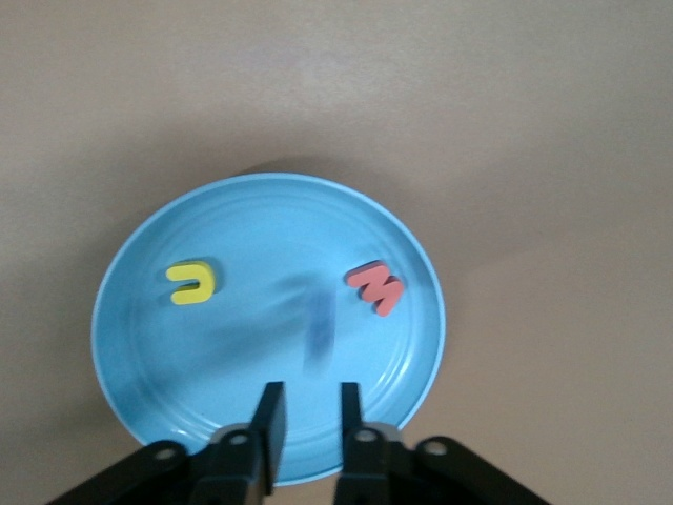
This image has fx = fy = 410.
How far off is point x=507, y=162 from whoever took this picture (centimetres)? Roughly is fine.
around 25 cm
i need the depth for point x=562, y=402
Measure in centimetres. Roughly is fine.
around 31 cm
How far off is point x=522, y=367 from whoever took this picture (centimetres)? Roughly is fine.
around 29 cm
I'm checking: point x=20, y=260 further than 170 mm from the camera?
yep
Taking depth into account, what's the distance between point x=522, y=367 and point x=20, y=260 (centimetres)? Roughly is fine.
around 32 cm
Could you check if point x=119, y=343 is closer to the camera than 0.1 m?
nope
